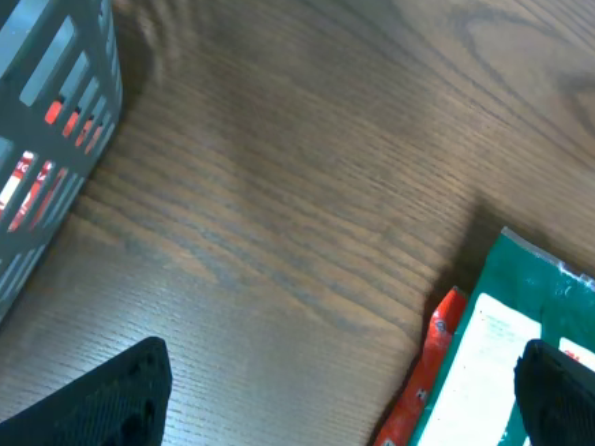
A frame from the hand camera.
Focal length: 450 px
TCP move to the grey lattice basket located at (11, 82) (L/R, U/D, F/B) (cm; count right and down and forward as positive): [-7.2, -5.4, 2.8]
